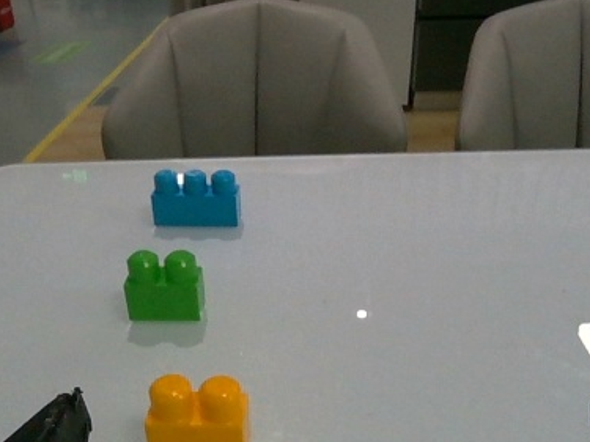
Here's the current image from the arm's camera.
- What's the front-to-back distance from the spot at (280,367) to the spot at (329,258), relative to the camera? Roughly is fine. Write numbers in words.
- Fifteen centimetres
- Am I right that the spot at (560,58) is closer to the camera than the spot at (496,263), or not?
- No
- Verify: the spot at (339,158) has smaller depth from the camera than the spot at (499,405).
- No
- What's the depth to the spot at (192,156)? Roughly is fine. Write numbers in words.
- One hundred three centimetres
